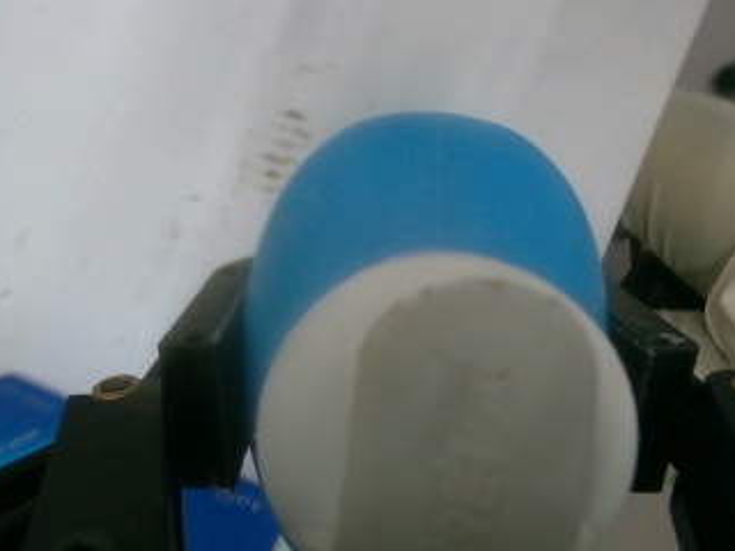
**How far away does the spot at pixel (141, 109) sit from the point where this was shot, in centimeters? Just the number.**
36.7

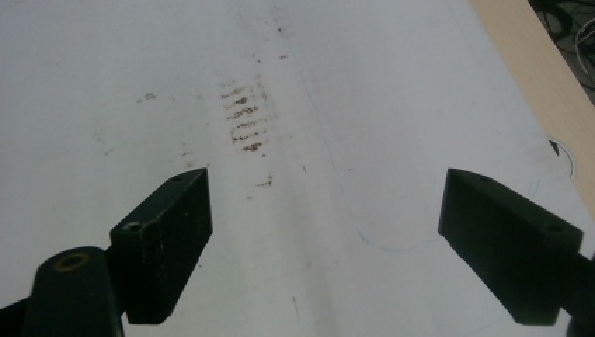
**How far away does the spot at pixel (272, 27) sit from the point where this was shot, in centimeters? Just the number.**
29.9

